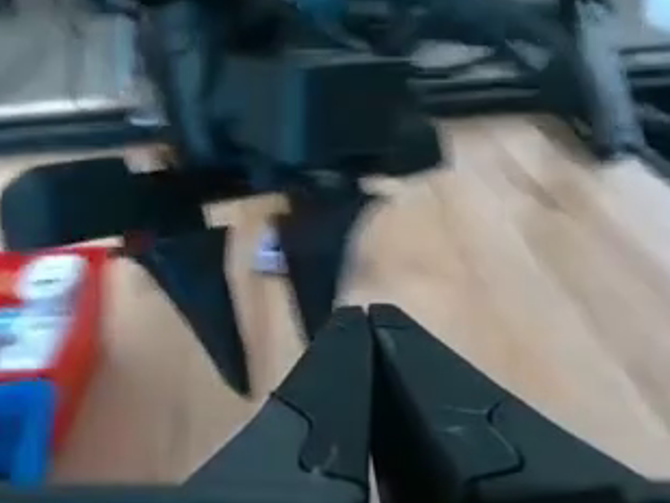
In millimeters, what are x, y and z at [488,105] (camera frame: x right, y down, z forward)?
(155, -150, 715)

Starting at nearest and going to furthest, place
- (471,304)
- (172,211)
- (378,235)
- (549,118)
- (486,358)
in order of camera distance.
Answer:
(172,211) → (486,358) → (471,304) → (378,235) → (549,118)

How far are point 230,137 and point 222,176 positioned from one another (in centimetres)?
1.8

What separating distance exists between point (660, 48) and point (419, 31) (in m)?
0.300

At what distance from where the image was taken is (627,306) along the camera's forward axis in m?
0.416

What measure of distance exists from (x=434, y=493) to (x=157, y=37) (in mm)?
236

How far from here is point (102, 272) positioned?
37.2cm

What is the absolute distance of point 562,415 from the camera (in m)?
0.339

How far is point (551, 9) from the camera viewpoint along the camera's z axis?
679 millimetres

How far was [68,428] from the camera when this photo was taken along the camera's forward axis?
33.8 cm

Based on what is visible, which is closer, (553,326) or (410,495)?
(410,495)

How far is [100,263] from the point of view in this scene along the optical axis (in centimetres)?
36.7

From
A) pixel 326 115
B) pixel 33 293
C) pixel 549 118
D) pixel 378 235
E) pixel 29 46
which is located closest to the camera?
pixel 326 115

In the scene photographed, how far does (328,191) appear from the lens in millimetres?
288

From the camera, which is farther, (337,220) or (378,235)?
(378,235)

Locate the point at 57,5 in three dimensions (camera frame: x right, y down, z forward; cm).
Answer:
(-187.9, -166.2, 455.5)

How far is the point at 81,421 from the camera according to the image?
344mm

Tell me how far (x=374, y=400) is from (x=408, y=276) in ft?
1.227

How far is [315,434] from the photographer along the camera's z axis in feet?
0.218

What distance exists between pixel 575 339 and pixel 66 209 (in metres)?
0.281

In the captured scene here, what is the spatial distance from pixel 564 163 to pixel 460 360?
0.554 meters

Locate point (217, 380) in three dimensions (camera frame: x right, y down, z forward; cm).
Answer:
(-6.2, 6.7, 37.0)

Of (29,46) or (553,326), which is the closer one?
(553,326)
